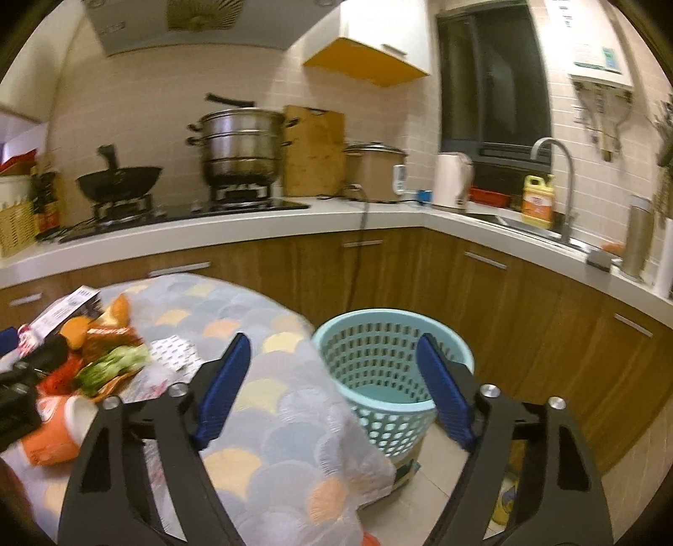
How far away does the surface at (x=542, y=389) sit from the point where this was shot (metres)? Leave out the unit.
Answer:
0.508
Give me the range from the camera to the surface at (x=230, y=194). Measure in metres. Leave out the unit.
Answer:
0.787
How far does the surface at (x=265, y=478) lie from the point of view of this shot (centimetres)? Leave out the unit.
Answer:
15.3
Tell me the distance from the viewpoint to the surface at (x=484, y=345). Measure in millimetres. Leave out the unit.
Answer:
690
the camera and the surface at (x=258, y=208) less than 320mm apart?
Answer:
no
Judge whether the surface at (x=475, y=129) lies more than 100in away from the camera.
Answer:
no
